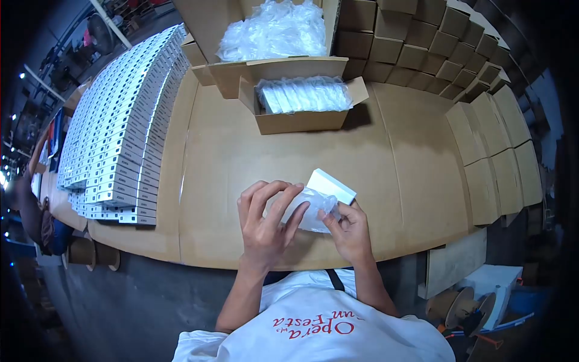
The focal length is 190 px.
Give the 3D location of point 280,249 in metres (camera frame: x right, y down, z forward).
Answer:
(-0.007, 0.101, 0.264)

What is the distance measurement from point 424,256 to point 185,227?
151.0 centimetres

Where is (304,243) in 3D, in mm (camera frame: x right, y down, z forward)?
(43, 140, 405)

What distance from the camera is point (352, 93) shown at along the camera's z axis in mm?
377

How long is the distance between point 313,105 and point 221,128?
0.891 feet

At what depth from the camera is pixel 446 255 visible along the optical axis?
2.971ft

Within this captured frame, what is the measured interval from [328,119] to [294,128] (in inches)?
3.75

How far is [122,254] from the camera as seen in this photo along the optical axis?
111.6 centimetres

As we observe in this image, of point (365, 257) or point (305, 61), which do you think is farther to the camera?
point (305, 61)

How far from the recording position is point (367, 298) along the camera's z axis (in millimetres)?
287

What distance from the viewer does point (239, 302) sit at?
292 mm

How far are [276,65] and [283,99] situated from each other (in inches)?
3.31

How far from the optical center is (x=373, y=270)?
0.280 m

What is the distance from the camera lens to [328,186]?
1.030ft

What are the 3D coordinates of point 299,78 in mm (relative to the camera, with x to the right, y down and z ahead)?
(34, -242, 389)

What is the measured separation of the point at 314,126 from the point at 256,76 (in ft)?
0.640

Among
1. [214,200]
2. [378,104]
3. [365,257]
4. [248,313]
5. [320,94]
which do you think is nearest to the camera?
[365,257]

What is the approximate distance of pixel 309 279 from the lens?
1.420ft

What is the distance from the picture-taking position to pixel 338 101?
38.6 centimetres

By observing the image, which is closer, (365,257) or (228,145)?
(365,257)

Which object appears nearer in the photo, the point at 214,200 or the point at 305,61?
the point at 305,61

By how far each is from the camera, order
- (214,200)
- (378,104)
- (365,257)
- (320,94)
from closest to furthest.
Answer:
1. (365,257)
2. (320,94)
3. (214,200)
4. (378,104)

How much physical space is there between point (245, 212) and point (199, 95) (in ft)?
1.656
